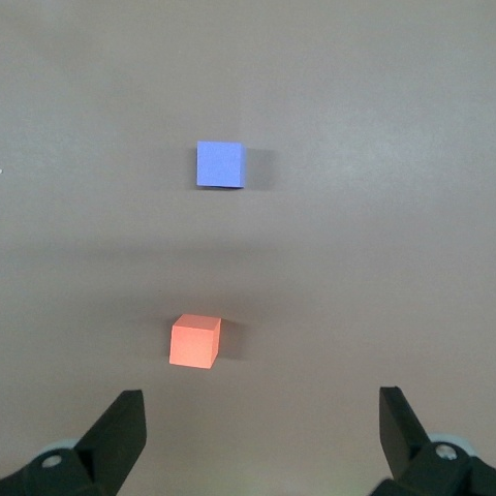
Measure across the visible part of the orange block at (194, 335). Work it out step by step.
True span ≈ 8.0 cm
Opposite edges: (192, 367), (197, 315)
Apparent span = √((197 − 192)² + (367 − 315)²) = 52 px
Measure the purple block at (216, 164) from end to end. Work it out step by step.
True span ≈ 6.8 cm
Opposite edges: (196, 164), (246, 164)
Apparent span = 246 − 196 = 50 px
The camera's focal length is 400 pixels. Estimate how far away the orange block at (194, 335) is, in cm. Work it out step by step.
Distance = focal length × true span / apparent span = 400 × 8.0 / 52 = 61.5 cm
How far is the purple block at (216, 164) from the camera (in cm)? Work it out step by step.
Distance = focal length × true span / apparent span = 400 × 6.8 / 50 = 54.4 cm
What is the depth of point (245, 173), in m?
0.61
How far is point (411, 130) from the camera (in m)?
0.59
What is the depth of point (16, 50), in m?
0.58
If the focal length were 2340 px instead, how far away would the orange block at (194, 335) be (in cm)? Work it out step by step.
Distance = focal length × true span / apparent span = 2340 × 8.0 / 52 = 360.0 cm
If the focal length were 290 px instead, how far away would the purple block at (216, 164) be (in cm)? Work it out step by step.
Distance = focal length × true span / apparent span = 290 × 6.8 / 50 = 39.4 cm
